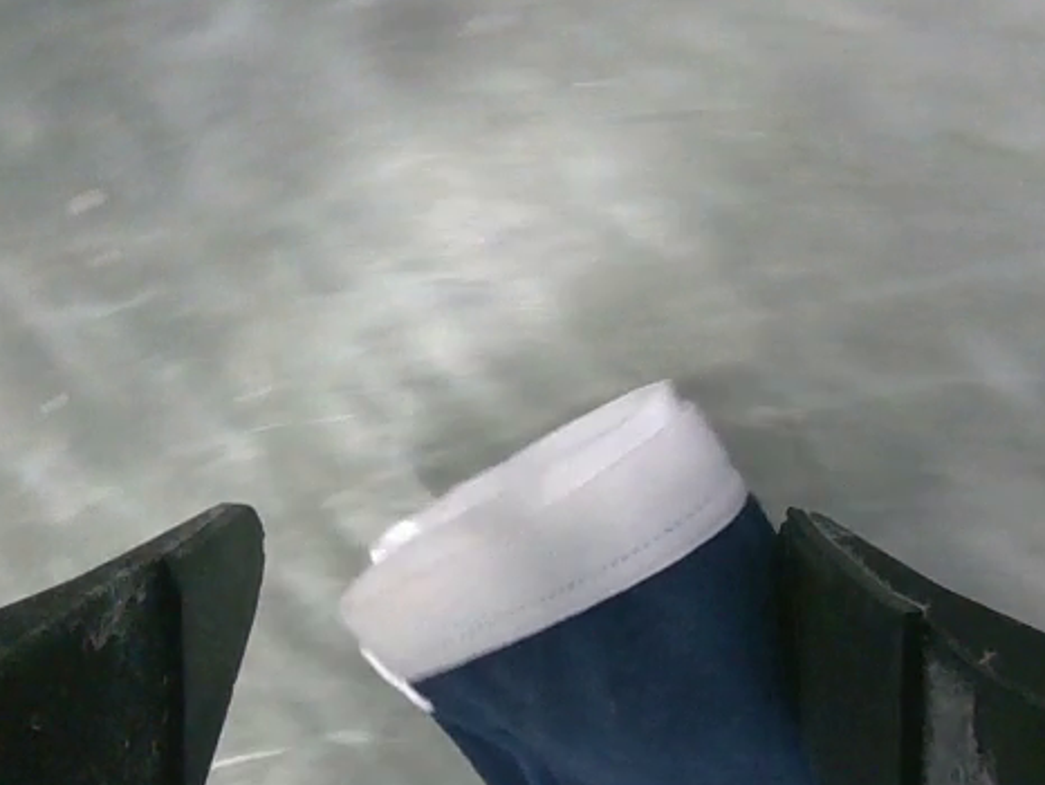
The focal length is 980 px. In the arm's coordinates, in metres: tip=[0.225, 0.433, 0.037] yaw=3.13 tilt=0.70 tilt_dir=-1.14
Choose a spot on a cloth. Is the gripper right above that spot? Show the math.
Cloth: pixel (555, 606)
Where the gripper would land: (518, 532)
Error right in the picture ≈ 0.009 m
Error up in the picture ≈ -0.007 m
Picture right, in the arm's axes = (cos(yaw), sin(yaw)) = (cos(3.13), sin(3.13)) = (-1.000, 0.012)
Picture up, in the arm's axes = (-sin(yaw), cos(yaw)) = (-0.012, -1.000)
Move = error right · picture right + error up · picture up = 0.009 · (-1.000, 0.012) + (-0.007) · (-0.012, -1.000) = (-0.009, 0.007) m
Target = tip + move = (0.225, 0.433) + (-0.009, 0.007) = (0.216, 0.440) m
Length of the move = √((-0.009)² + 0.007²) = 0.011 m
Lined up (within 0.02 m)? 0.011 < 0.02, so yes
